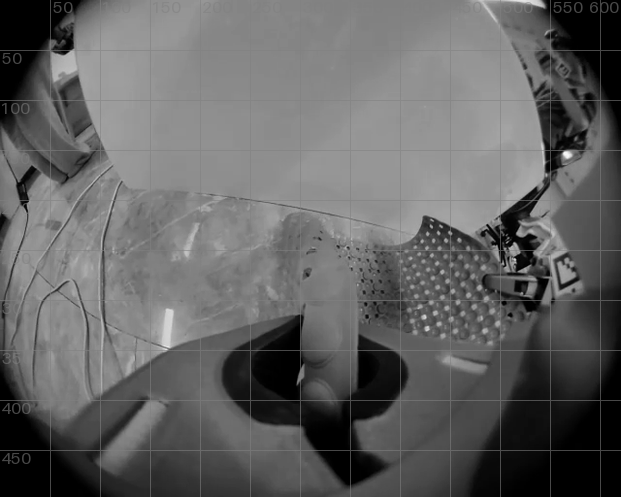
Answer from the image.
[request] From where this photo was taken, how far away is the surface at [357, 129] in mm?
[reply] ~214 millimetres
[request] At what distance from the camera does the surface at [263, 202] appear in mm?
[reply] ~357 millimetres
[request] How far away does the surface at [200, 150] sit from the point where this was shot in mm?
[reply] ~225 millimetres
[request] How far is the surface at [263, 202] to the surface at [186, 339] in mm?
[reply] ~338 millimetres
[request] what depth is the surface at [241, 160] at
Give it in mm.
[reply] ~260 millimetres
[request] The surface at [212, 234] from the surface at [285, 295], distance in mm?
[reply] ~205 millimetres
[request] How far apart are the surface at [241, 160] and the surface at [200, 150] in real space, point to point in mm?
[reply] ~90 millimetres
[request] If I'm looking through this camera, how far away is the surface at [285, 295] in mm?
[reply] ~269 millimetres
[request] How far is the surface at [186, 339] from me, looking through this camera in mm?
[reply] ~185 millimetres
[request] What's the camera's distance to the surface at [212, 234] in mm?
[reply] ~283 millimetres
